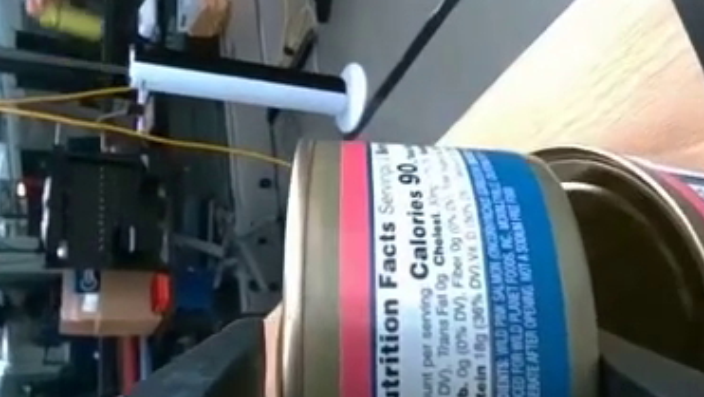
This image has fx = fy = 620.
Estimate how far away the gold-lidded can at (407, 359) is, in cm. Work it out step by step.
Physical span: about 4.4 cm
Edge pixels: (279, 359), (596, 359)
Span in pixels = 596 - 279 = 317 px
Distance from the camera = focal length * physical span / span in pixels = 620 * 4.4 / 317 = 8.6 cm
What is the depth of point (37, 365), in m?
3.24
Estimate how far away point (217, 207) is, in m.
3.33
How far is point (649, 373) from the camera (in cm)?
8.0
